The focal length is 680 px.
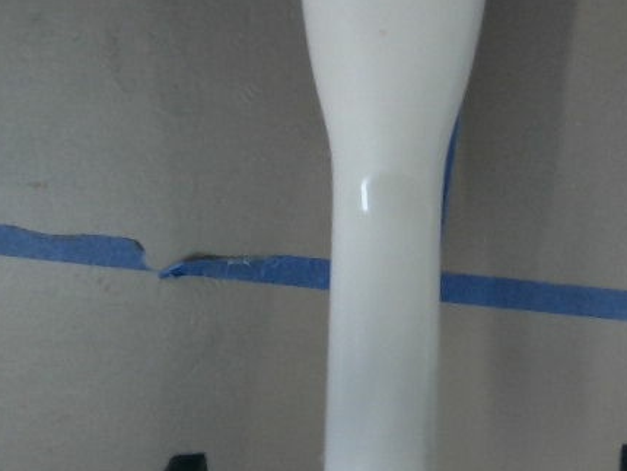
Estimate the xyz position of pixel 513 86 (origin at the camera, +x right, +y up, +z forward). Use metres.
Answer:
(0.055, 0.041, 0.182)

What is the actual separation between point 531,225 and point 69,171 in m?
0.135

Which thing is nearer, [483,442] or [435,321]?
[435,321]

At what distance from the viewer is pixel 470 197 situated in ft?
0.634

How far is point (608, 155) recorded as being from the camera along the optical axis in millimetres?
186

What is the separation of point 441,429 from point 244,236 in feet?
0.293

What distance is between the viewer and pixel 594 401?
211 mm

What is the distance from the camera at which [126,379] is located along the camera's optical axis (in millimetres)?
221

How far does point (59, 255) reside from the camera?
209mm

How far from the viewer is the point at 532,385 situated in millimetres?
211

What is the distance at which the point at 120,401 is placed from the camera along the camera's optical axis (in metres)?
0.224

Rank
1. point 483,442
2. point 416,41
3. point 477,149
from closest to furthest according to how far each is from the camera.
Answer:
point 416,41 < point 477,149 < point 483,442

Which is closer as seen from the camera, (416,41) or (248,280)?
(416,41)

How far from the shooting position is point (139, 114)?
19.4 centimetres

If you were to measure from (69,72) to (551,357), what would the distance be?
0.165 meters

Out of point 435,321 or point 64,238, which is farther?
point 64,238

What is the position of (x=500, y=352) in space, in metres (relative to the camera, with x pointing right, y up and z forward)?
(0.058, -0.036, 0.208)

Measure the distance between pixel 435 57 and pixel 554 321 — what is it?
10.7 centimetres

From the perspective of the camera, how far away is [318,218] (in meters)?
0.199

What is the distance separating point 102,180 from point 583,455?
17.4cm

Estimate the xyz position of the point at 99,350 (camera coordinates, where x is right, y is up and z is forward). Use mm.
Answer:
(-67, -36, 219)

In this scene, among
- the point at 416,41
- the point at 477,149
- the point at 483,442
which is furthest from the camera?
the point at 483,442

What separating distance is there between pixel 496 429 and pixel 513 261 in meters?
0.058
